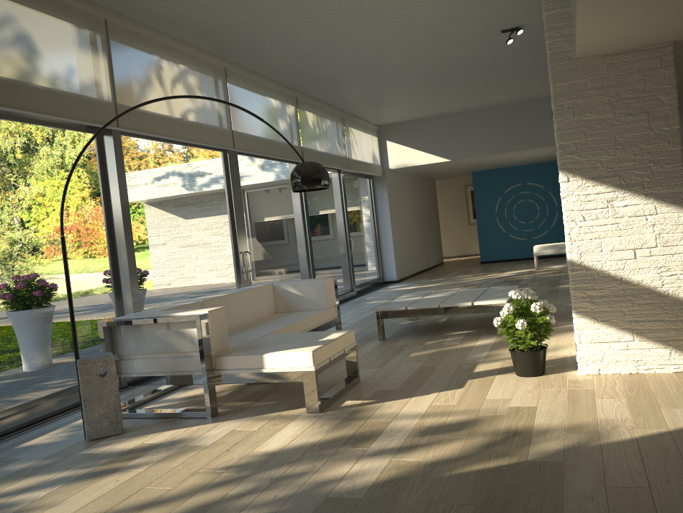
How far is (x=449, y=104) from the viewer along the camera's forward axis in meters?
10.9

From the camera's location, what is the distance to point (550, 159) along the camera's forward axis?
551 inches

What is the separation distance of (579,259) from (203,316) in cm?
236

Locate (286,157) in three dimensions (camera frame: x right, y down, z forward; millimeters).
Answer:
(-710, -1268, 8177)

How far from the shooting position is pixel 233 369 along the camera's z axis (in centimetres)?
398

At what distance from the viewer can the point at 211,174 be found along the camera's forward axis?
6.59m

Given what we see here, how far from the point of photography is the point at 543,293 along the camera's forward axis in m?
8.30

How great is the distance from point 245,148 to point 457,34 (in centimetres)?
263

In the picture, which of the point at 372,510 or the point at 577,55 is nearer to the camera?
the point at 372,510

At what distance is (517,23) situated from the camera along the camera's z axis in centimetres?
669

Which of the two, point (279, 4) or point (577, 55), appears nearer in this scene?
point (577, 55)

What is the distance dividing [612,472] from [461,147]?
32.1ft

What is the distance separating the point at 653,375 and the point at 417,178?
11262 millimetres

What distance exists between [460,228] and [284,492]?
17.0 metres

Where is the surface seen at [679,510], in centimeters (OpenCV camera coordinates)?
(113, 85, 213)

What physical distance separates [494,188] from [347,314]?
7854 millimetres

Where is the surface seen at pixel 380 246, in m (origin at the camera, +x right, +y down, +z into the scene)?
(0.76, -0.19, 12.43)

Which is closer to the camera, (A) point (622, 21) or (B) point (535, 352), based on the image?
(A) point (622, 21)

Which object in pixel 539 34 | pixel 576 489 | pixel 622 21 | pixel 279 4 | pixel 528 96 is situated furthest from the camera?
pixel 528 96

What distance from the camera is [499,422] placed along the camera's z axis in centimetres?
325

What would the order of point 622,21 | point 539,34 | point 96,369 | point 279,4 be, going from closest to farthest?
point 622,21, point 96,369, point 279,4, point 539,34

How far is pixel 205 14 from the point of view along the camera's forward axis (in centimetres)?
550

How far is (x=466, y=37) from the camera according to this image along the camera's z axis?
7011 mm
